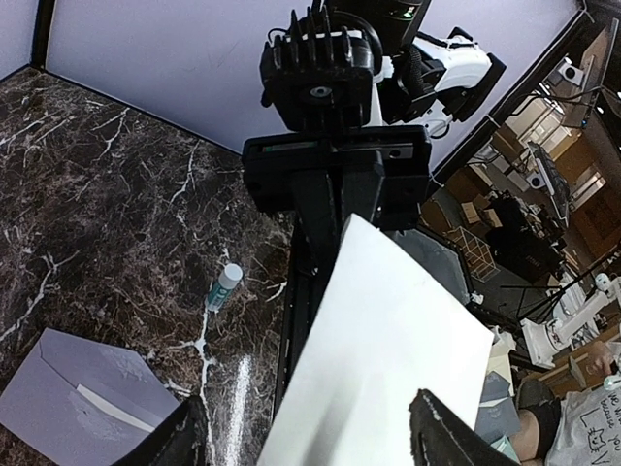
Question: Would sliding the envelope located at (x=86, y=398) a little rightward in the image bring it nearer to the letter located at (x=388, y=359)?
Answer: yes

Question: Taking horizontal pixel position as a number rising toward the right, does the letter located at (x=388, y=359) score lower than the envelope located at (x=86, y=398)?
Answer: no

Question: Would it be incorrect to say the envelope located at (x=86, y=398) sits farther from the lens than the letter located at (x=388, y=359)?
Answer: no

